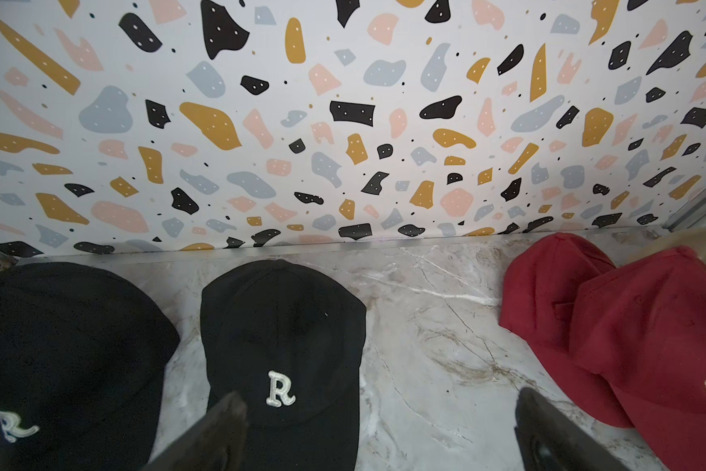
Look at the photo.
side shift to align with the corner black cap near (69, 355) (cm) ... 28.3 left
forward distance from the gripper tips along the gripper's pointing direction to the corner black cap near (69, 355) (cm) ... 11.9
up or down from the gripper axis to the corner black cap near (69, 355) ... down
